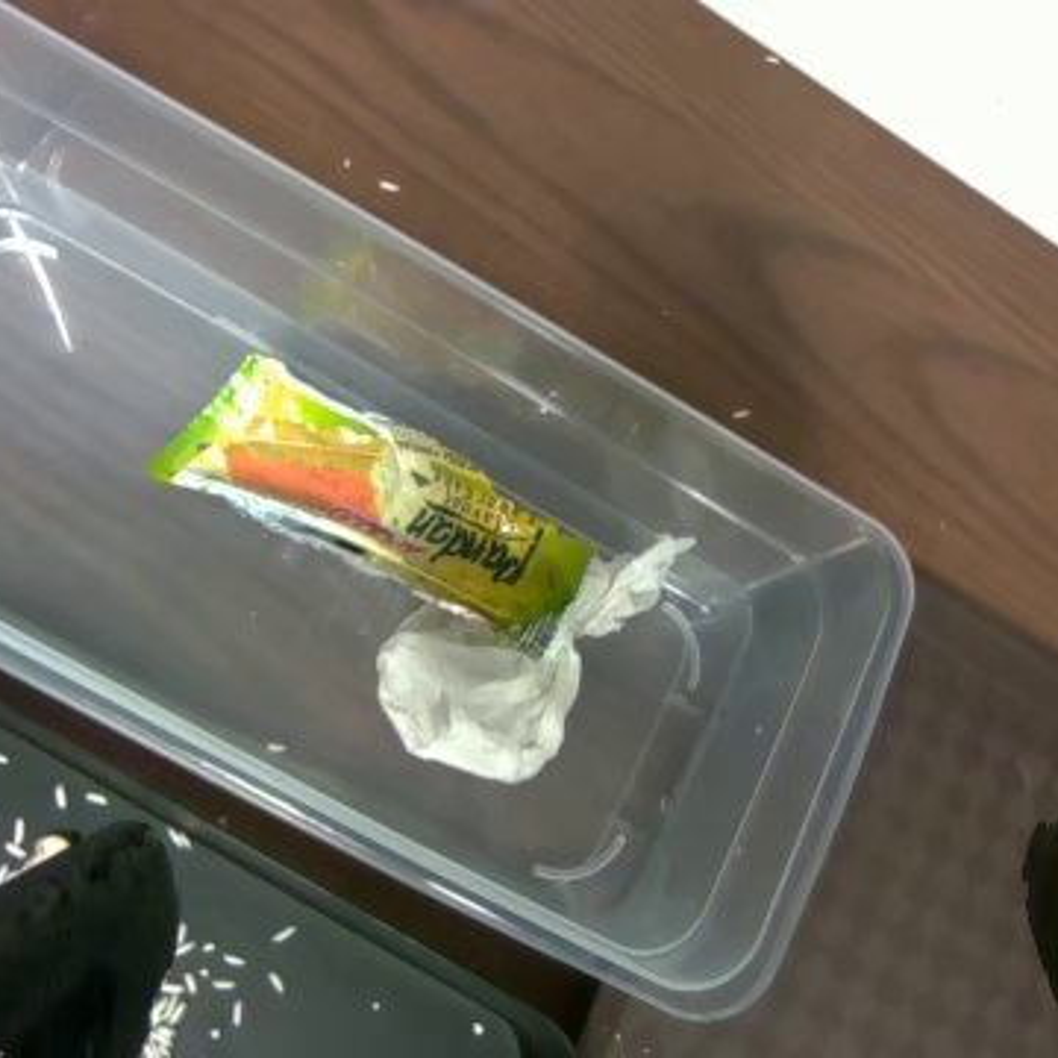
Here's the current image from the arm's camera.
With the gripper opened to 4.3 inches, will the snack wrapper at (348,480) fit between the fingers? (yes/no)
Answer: Yes
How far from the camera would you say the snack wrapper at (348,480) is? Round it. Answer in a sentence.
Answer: Its depth is about 12 inches.
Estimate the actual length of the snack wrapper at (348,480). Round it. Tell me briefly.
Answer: close to 5 inches
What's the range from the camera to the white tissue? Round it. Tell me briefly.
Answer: 11 inches, roughly.
